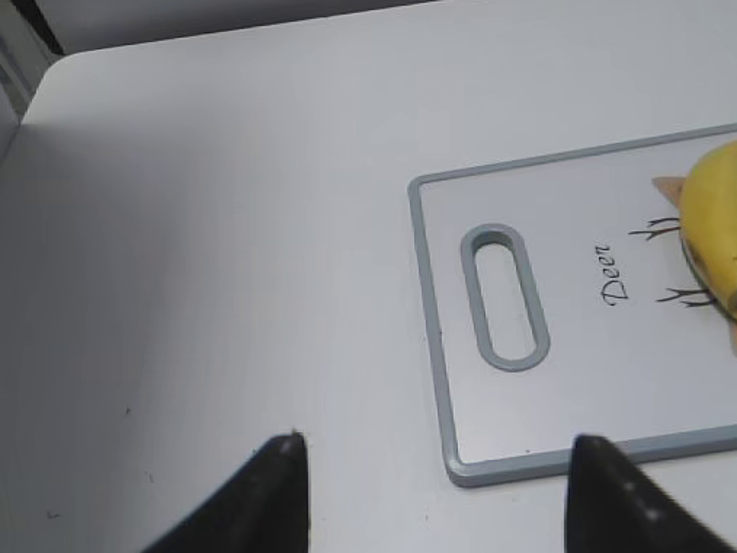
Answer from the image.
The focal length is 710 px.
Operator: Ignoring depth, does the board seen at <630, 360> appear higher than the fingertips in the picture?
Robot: Yes.
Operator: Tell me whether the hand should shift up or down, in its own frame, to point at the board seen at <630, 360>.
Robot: Down.
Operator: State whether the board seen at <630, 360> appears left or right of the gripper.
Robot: Right.
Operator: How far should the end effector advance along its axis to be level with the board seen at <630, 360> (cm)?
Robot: About 24.5 cm.
